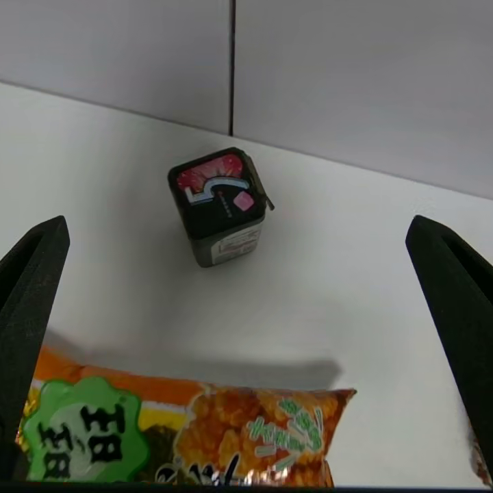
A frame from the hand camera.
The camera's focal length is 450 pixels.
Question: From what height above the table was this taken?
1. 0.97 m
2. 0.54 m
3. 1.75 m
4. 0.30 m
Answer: 4.

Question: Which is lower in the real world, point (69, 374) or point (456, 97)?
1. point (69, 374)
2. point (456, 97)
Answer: 1.

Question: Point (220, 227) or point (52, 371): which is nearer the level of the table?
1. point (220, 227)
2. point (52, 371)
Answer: 2.

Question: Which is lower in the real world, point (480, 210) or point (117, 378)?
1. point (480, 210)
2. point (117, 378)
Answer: 1.

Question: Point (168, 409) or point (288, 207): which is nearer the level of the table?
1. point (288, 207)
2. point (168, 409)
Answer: 1.

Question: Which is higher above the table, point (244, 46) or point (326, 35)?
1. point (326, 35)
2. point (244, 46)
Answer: 1.

